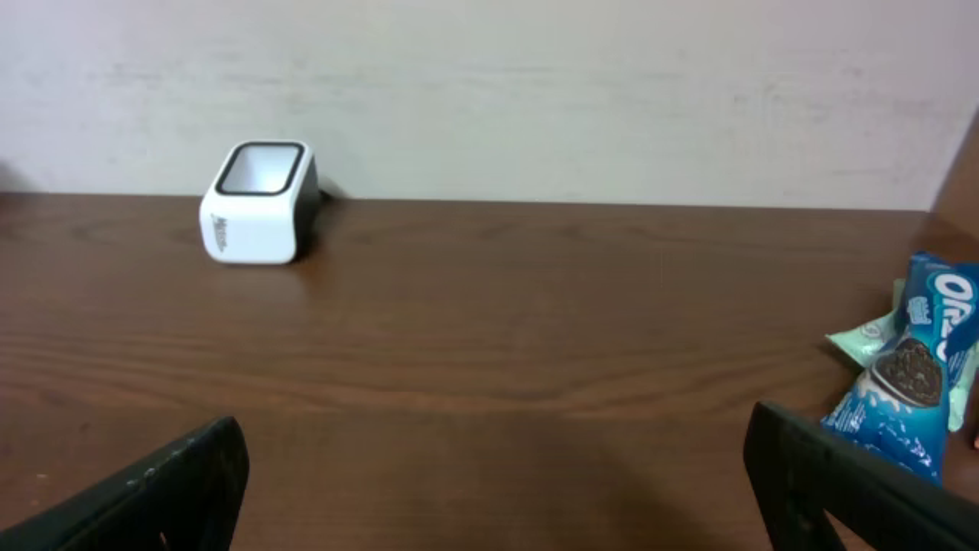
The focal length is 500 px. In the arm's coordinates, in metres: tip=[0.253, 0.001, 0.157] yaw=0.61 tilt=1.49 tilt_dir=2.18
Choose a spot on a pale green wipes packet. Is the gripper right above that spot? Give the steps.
Pale green wipes packet: at (861, 342)
Spot straight below the gripper: below the picture
Offset right in the picture ≈ 0.267 m
Offset up in the picture ≈ 0.217 m
Picture right, in the arm's axes = (cos(yaw), sin(yaw)) = (cos(0.61), sin(0.61)) = (0.820, 0.573)
Picture up, in the arm's axes = (-sin(yaw), cos(yaw)) = (-0.573, 0.820)
Move = offset right × picture right + offset up × picture up = 0.267 × (0.820, 0.573) + 0.217 × (-0.573, 0.820) = (0.095, 0.331) m
Goal = tip + move = (0.253, 0.001) + (0.095, 0.331) = (0.348, 0.332) m
Distance to move = √(0.095² + 0.331²) = 0.344 m
Lined up (within 0.02 m)? 0.344 ≥ 0.02, so no
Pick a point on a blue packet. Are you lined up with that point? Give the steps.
Blue packet: at (889, 415)
Spot straight below the gripper: below the picture
Offset right in the picture ≈ 0.232 m
Offset up in the picture ≈ 0.143 m
Picture right, in the arm's axes = (cos(yaw), sin(yaw)) = (cos(0.61), sin(0.61)) = (0.820, 0.573)
Picture up, in the arm's axes = (-sin(yaw), cos(yaw)) = (-0.573, 0.820)
Move = offset right × picture right + offset up × picture up = 0.232 × (0.820, 0.573) + 0.143 × (-0.573, 0.820) = (0.108, 0.250) m
Goal = tip + move = (0.253, 0.001) + (0.108, 0.250) = (0.361, 0.251) m
Distance to move = √(0.108² + 0.250²) = 0.272 m
Lined up (within 0.02 m)? 0.272 ≥ 0.02, so no
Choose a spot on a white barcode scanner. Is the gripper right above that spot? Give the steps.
White barcode scanner: at (260, 205)
Spot straight below the gripper: below the picture
Offset right in the picture ≈ -0.207 m
Offset up in the picture ≈ 0.355 m
Picture right, in the arm's axes = (cos(yaw), sin(yaw)) = (cos(0.61), sin(0.61)) = (0.820, 0.573)
Picture up, in the arm's axes = (-sin(yaw), cos(yaw)) = (-0.573, 0.820)
Move = offset right × picture right + offset up × picture up = -0.207 × (0.820, 0.573) + 0.355 × (-0.573, 0.820) = (-0.373, 0.172) m
Goal = tip + move = (0.253, 0.001) + (-0.373, 0.172) = (-0.120, 0.173) m
Distance to move = √((-0.373)² + 0.172²) = 0.411 m
Lined up (within 0.02 m)? 0.411 ≥ 0.02, so no
